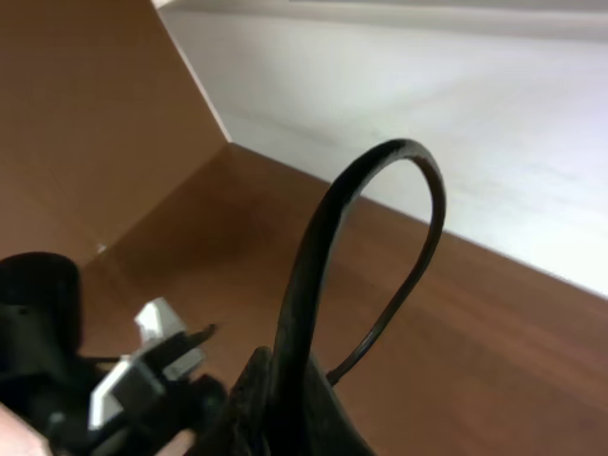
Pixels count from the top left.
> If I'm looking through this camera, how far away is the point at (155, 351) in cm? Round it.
~23 centimetres
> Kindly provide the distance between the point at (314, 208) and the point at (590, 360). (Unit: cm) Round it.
~51 centimetres
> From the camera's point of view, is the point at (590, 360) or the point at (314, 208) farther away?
the point at (314, 208)
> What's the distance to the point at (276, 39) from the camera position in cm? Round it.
~66 centimetres
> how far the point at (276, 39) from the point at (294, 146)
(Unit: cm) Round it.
~25 centimetres
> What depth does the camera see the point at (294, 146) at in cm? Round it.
~87 centimetres
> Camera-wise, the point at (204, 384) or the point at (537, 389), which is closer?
the point at (204, 384)
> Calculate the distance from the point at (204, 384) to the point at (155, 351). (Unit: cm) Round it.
~9 centimetres
